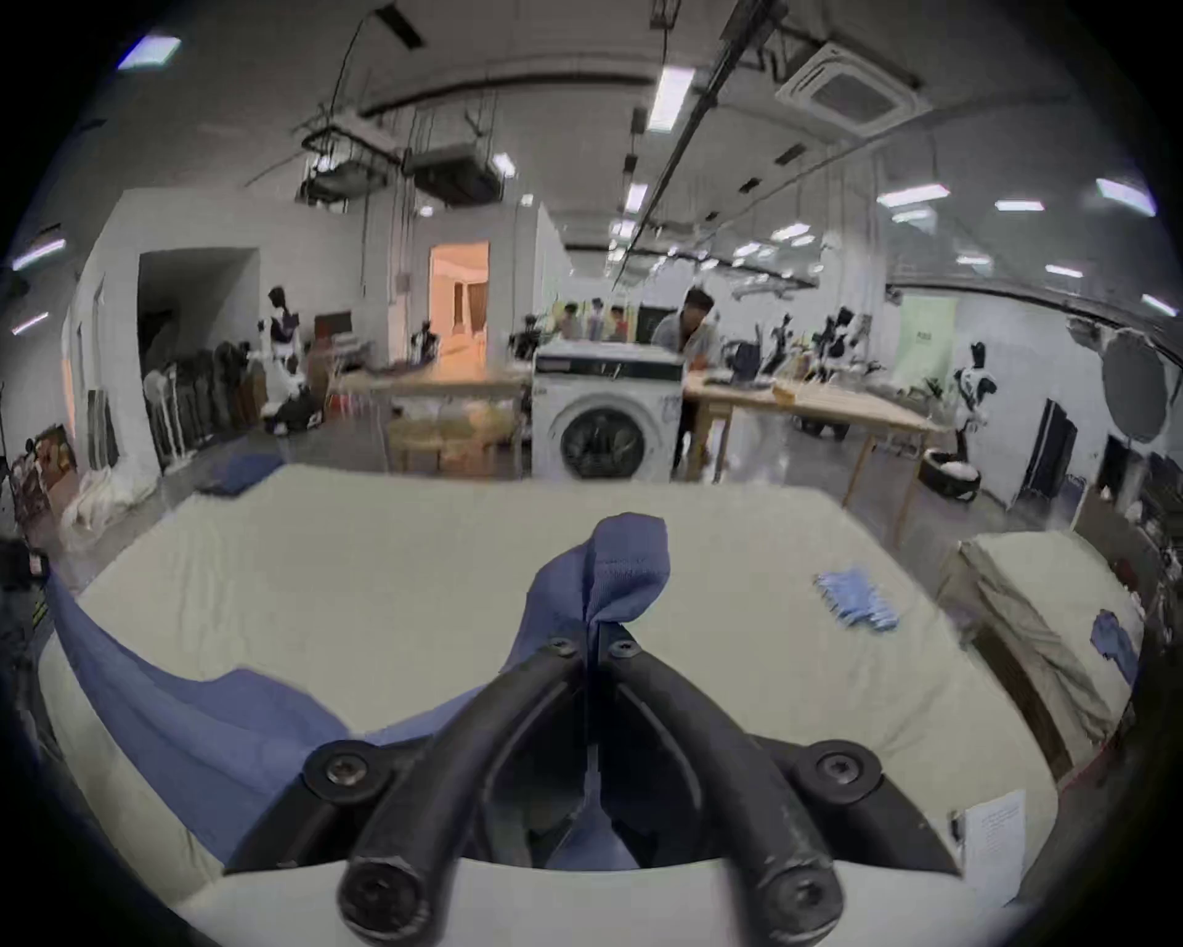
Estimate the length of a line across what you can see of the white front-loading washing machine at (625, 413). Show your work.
Real size ~ 58.1 cm
Opposite edges: (532, 408), (680, 416)
Size in pixels = sqrt((680 - 532)**2 + (416 - 408)**2) = 148 px
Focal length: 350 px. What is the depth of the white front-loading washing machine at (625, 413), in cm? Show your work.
Distance from the camera = focal length * real size / size in pixels = 350 * 58.1 / 148 = 137.4 cm
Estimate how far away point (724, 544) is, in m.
0.681
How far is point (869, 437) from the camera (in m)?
2.014
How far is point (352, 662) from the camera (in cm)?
36.9
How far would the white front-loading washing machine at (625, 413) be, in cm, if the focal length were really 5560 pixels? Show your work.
Distance from the camera = focal length * real size / size in pixels = 5560 * 58.1 / 148 = 2182.7 cm
